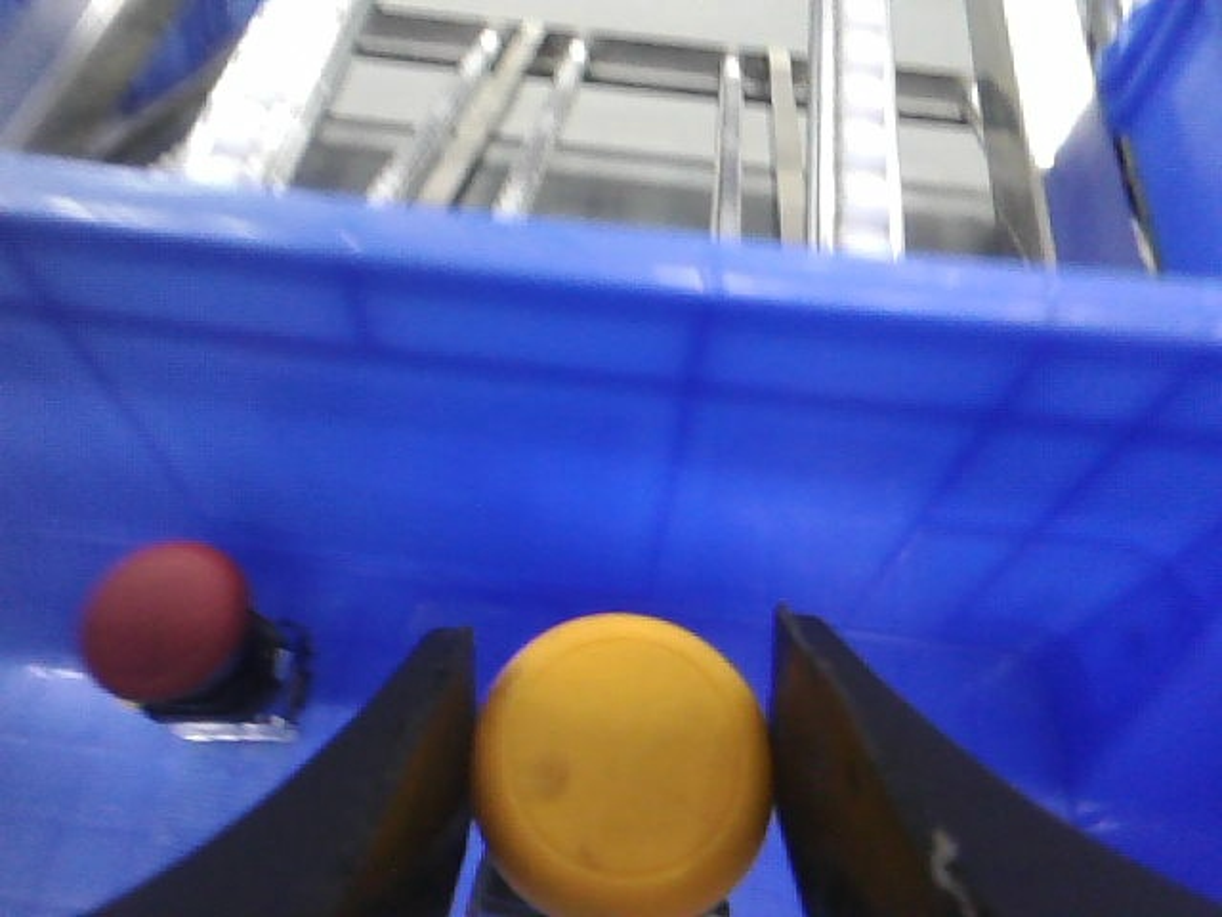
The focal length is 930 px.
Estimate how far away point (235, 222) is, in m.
0.179
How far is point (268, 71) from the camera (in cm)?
45.7
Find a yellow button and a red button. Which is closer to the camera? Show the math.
Yellow button: at (625, 763), depth ≈ 10.4 cm
Red button: at (165, 619), depth ≈ 21.9 cm
Compare the depths: 10.4 < 21.9
Closer to the camera: yellow button
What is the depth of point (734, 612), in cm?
28.8
